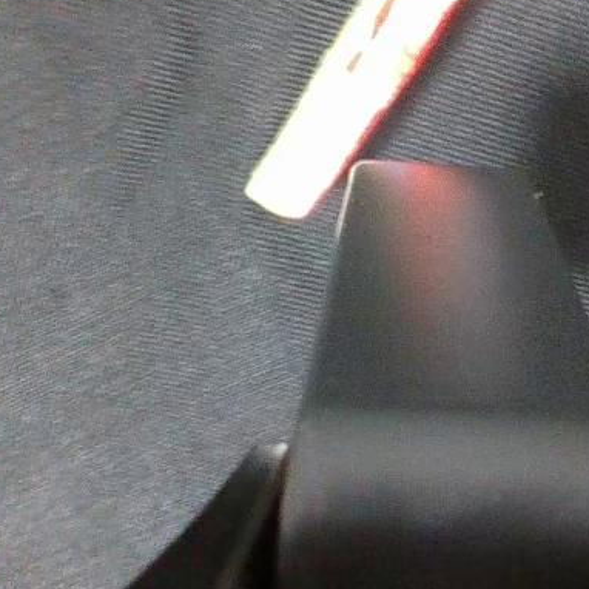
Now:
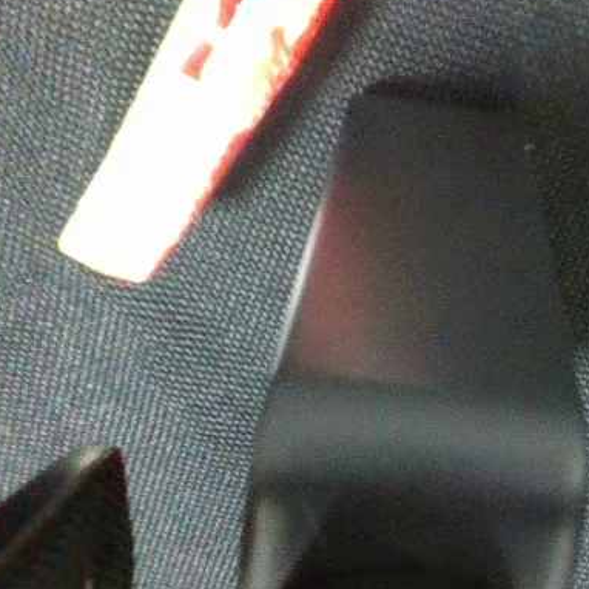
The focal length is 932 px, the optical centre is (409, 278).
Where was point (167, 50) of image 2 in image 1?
[333, 56]
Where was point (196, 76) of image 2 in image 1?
[351, 71]
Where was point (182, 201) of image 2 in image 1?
[334, 158]
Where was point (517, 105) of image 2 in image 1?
[549, 110]
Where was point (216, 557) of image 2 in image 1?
hidden
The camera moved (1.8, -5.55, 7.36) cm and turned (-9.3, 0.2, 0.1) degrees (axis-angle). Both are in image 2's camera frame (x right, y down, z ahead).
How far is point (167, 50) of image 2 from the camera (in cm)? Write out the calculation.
Same point in image 1: (333, 56)
Lens distortion: small
Corrected for the turn = (333, 56) rotated by (9.3, -0.2, -0.1) degrees = (325, -112)
Shift in y = -112 − 50 = -162 px
Pixels from centre = -112 − 278 = -390 px
Depth = (focal length × move down − pixels from centre × move ahead) ÷ shift = (932 × (-5.55) − (-390) × 7.36) ÷ (-162) = (-5172.6 − (-2870.4)) ÷ (-162) = -2302.2 ÷ (-162) = 14.2 cm
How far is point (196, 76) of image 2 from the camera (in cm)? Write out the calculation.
Same point in image 1: (351, 71)
Lens distortion: small
Corrected for the turn = (351, 71) rotated by (9.3, -0.2, -0.1) degrees = (344, -95)
Shift in y = -95 − 76 = -171 px
Pixels from centre = -95 − 278 = -373 px
Depth = (focal length × move down − pixels from centre × move ahead) ÷ shift = (932 × (-5.55) − (-373) × 7.36) ÷ (-171) = (-5172.6 − (-2745.28)) ÷ (-171) = -2427.32 ÷ (-171) = 14.2 cm
